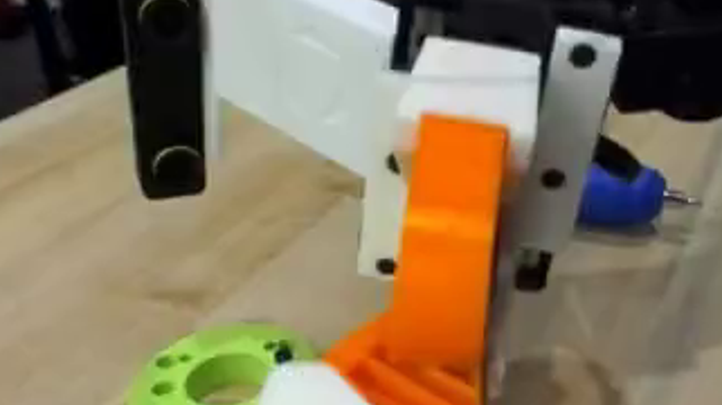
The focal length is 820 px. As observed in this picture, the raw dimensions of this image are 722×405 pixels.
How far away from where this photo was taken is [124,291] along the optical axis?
1.615 ft

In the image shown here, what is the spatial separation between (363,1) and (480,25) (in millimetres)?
58

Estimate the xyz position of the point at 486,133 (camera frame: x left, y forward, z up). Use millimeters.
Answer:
(-27, 176, 15)

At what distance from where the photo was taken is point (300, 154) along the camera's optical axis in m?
0.633

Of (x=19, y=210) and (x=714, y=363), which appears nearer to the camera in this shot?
(x=714, y=363)

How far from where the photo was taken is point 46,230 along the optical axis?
0.559 m

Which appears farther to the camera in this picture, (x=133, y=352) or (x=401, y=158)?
(x=133, y=352)

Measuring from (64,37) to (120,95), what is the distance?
1999 millimetres

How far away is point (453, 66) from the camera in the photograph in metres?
0.204

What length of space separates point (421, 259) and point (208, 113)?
189mm

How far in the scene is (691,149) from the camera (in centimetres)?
60.7

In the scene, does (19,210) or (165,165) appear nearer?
(165,165)

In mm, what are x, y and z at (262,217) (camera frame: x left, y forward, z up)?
(64, 556, -10)

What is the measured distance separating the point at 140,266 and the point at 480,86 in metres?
0.365

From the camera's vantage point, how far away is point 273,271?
50.0cm

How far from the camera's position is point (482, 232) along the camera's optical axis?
0.163m

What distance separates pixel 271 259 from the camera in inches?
20.08

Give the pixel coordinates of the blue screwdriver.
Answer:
(619, 194)
